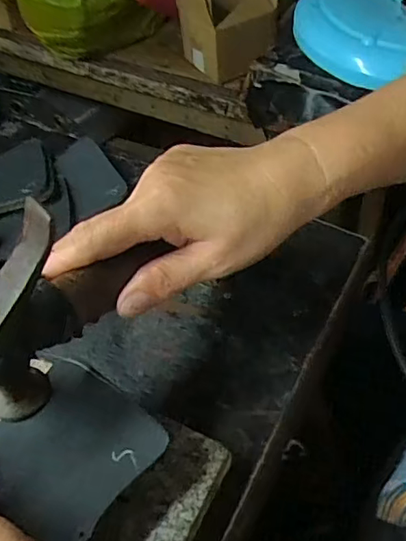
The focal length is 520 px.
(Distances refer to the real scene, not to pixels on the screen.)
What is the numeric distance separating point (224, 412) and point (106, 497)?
0.285 feet

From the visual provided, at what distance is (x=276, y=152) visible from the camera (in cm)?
26.6

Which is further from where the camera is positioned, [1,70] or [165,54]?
[1,70]

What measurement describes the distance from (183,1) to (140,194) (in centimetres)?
80.3

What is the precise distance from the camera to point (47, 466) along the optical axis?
0.823 feet

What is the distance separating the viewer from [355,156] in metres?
0.26

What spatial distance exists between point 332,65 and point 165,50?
517 mm

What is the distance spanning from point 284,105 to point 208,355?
0.46m

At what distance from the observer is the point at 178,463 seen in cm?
26.7

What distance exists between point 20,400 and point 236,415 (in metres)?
0.12

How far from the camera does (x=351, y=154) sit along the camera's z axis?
26.2cm

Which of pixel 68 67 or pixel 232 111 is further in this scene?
pixel 68 67

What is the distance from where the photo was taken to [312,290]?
34.6 centimetres

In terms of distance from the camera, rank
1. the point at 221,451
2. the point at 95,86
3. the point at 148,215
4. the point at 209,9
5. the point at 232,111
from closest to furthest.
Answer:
the point at 148,215 < the point at 221,451 < the point at 209,9 < the point at 232,111 < the point at 95,86

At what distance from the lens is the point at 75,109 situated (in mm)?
1283

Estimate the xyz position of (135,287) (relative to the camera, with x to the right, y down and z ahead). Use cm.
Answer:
(-3.3, 0.8, 25.5)

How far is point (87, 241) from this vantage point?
0.24 meters

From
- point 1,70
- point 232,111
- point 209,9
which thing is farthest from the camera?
point 1,70

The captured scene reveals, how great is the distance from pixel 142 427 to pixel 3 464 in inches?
2.71

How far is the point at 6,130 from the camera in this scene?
491mm

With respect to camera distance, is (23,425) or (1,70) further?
(1,70)

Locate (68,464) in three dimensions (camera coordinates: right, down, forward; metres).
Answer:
(-0.064, 0.092, 0.250)

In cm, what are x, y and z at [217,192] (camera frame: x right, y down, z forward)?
(0.7, -3.8, 24.9)
